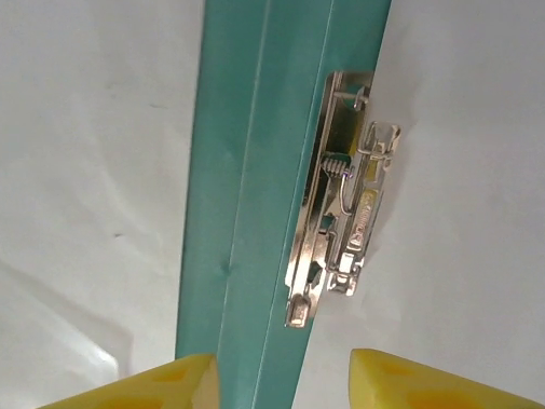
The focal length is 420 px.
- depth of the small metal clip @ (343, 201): 16 cm
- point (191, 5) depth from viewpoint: 14 cm
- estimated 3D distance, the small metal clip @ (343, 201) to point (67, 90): 11 cm
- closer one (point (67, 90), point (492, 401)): point (492, 401)
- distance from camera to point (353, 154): 15 cm
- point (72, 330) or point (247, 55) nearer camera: point (247, 55)
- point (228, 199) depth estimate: 16 cm
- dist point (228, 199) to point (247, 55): 5 cm
